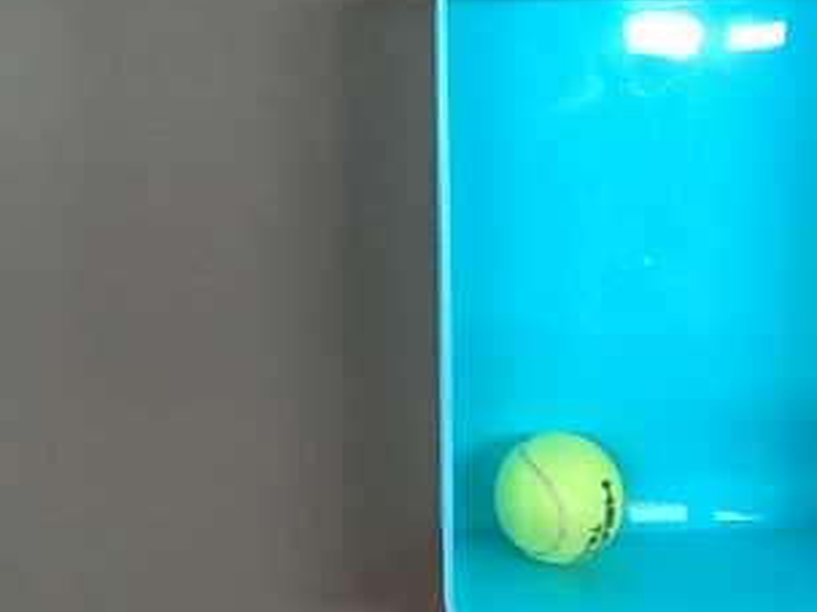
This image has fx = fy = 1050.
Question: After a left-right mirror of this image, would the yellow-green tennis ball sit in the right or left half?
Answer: left

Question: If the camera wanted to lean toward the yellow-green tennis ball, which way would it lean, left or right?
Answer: right

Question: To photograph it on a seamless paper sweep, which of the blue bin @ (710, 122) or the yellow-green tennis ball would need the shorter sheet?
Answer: the yellow-green tennis ball

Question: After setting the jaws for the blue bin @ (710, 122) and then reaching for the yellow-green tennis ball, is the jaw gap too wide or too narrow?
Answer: too wide

